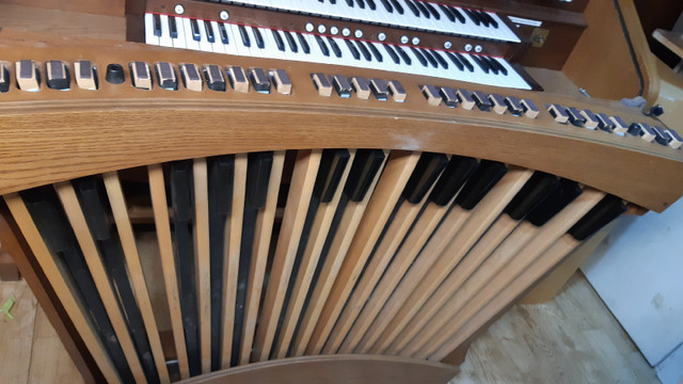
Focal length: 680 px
Euclidean distance the keybed at x=330, y=51 to the point at x=554, y=132 (m)	0.58
the point at x=555, y=221/the keybed at x=330, y=51 farther from lens	keybed at x=330, y=51
camera range to the point at x=462, y=44 (m)	1.59
the point at x=369, y=27 depth value (m)	1.50
distance camera to the point at x=554, y=132 (m)	0.99
